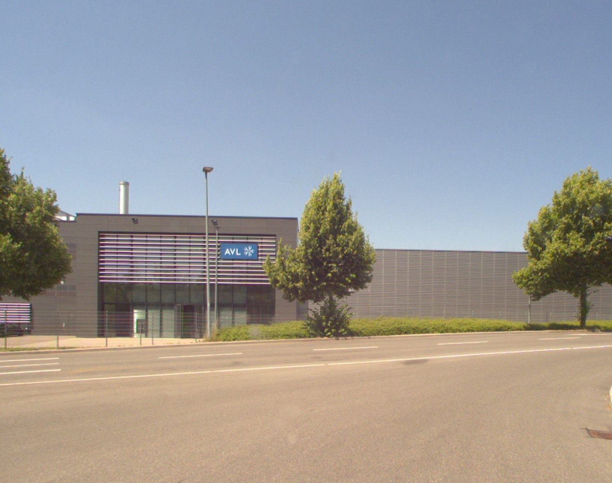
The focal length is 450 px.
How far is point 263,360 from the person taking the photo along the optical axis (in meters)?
14.9

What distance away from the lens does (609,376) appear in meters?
11.0

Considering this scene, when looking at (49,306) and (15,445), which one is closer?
(15,445)

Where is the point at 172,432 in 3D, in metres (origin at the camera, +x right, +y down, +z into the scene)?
(-1.83, 2.58, 5.96)

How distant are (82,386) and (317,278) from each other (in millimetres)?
13679

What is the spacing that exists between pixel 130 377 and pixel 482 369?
9.64 meters

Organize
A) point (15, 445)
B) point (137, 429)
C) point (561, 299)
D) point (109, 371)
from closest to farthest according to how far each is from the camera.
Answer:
point (15, 445), point (137, 429), point (109, 371), point (561, 299)

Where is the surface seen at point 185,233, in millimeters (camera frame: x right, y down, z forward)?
(-11371, -547, 44552)

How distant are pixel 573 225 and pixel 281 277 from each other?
18647 millimetres

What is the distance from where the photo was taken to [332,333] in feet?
75.7

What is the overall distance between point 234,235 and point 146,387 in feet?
116

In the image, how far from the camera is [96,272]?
144ft

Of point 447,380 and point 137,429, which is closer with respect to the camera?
point 137,429

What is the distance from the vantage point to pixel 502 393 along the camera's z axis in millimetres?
8872

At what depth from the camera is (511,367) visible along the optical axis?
12728 mm

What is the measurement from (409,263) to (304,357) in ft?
102

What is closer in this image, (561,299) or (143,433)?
(143,433)

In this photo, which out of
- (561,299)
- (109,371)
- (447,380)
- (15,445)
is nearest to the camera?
(15,445)

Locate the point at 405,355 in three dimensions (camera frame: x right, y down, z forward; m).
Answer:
(3.64, 4.06, 15.76)

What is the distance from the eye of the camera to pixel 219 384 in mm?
10037

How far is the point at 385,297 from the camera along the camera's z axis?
145 feet

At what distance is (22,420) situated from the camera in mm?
6779

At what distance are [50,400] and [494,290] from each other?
141 feet
